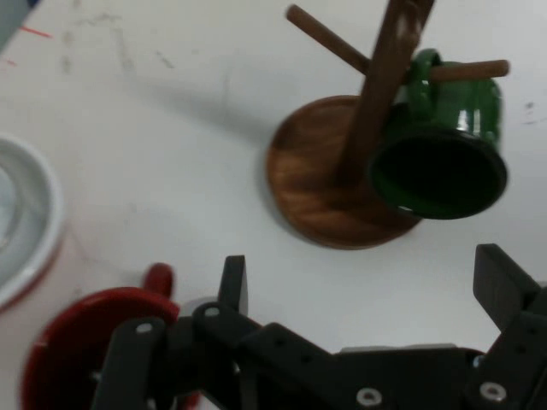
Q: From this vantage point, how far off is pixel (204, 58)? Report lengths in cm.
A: 50.6 cm.
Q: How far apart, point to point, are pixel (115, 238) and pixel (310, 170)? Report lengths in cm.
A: 17.2 cm.
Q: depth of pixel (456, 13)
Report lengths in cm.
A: 55.2 cm.
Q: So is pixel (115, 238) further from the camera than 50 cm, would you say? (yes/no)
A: No.
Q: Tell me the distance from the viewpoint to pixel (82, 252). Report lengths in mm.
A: 415 mm.
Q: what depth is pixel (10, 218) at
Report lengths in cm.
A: 40.2 cm.
